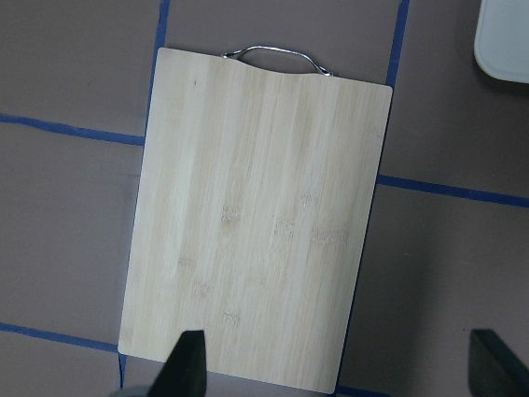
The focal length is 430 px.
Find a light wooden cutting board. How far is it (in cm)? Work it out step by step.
Location: (261, 163)
Edge pixels: (222, 372), (275, 72)
Span in pixels = √((275 − 222)² + (372 − 72)²) = 305 px
Actual span ≈ 32.7 cm
Distance from the camera = focal length × actual span ÷ span in pixels = 430 × 32.7 ÷ 305 = 46.1 cm
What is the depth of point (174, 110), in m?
0.451
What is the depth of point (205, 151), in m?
0.453
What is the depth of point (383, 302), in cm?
46.8
